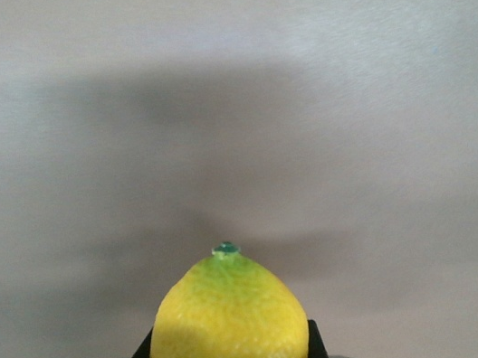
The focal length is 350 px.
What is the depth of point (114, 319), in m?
0.241
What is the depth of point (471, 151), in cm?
19.0
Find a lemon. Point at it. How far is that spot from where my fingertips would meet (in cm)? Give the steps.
Where the fingertips would meet: pixel (235, 334), depth ≈ 16.4 cm
Lemon: pixel (229, 352), depth ≈ 11.0 cm
Ahead = object depth − fingertip depth = 11.0 − 16.4 = -5.4 cm
Right of the fingertips ≈ 0.2 cm
Down from the fingertips ≈ -1.4 cm
Distance = √(ahead² + right² + down²) = √((-5.4)² + 0.2² + (-1.4)²) = 5.6 cm
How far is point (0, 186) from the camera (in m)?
0.208
